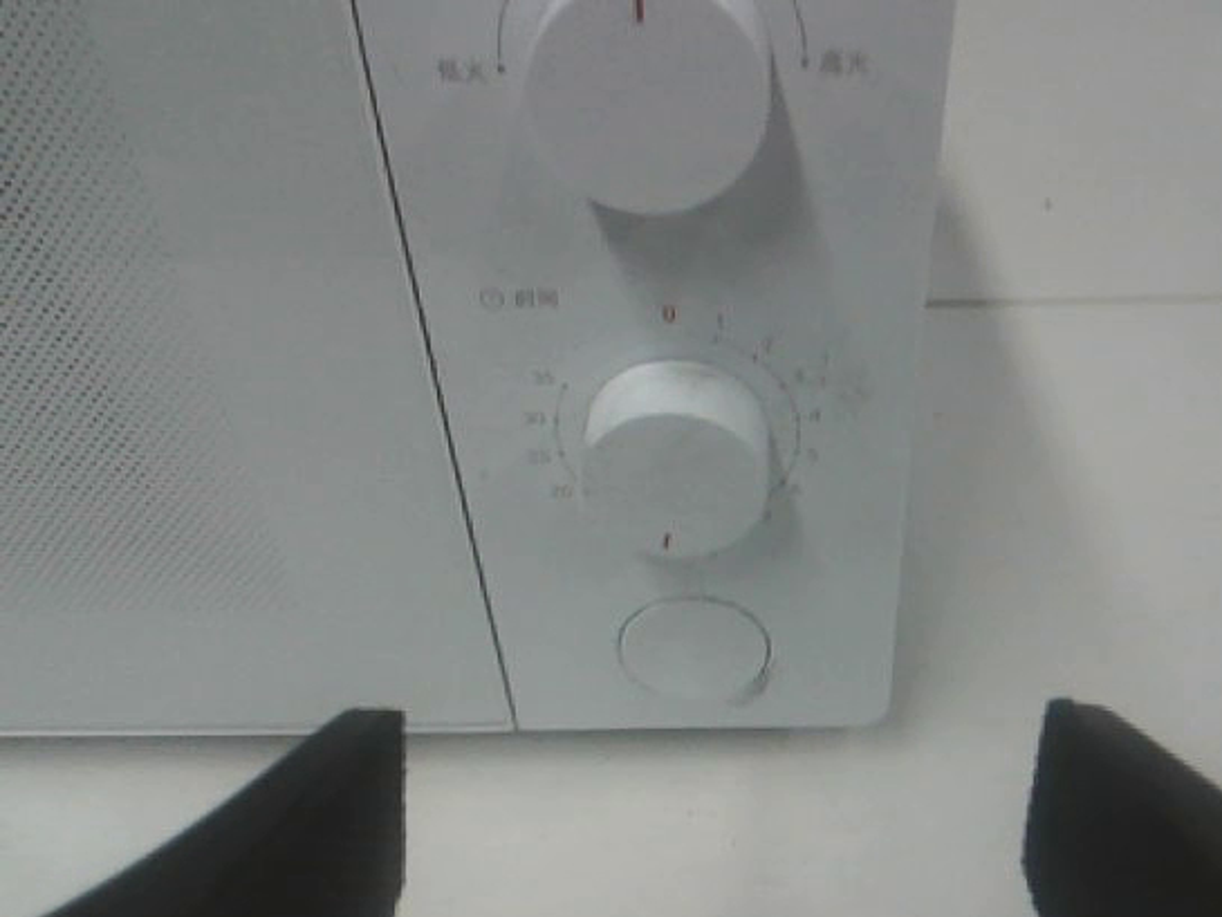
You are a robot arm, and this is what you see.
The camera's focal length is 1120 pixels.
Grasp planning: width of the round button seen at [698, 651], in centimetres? 3.5 cm or so.
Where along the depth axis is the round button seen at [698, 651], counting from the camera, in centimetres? Roughly 26.0 cm.
